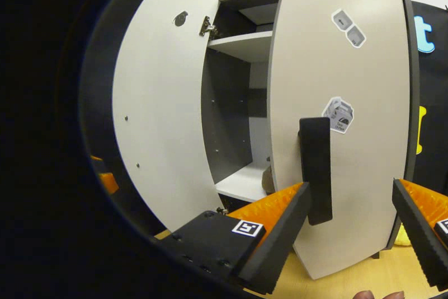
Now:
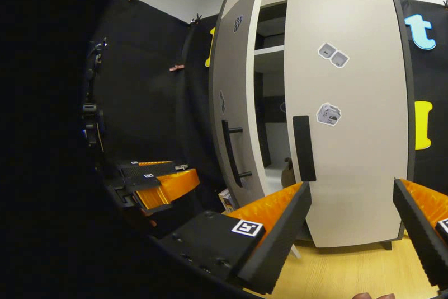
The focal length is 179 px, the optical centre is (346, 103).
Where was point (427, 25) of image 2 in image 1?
[427, 28]
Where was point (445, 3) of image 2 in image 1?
[447, 7]
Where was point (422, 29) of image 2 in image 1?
[422, 32]
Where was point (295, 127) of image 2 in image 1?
moved
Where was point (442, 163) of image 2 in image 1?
[431, 171]
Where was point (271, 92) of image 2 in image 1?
[258, 84]
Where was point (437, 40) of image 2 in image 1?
[435, 44]
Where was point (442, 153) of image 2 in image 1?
[432, 160]
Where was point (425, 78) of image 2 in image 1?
[421, 81]
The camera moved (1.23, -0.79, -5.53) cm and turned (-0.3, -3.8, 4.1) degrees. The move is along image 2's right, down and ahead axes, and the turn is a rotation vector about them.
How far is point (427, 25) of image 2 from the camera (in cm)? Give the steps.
Match in image 1: (427, 28)
Lens distortion: too large to triangulate
Depth ≈ 105.8 cm
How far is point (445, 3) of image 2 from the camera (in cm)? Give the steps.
Match in image 1: (447, 7)
Lens distortion: too large to triangulate
Depth ≈ 109.3 cm
